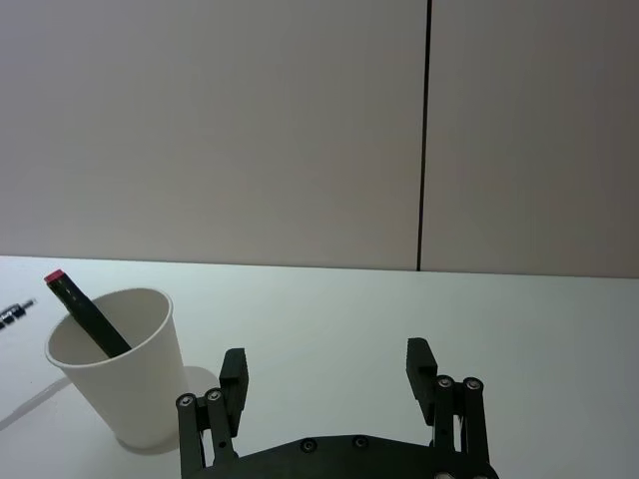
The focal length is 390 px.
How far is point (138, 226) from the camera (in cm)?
55.3
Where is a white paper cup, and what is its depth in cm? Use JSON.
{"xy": [118, 375], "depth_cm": 27.2}
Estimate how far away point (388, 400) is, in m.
0.36
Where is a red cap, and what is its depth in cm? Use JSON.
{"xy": [55, 275], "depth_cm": 29.7}
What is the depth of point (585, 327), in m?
0.41
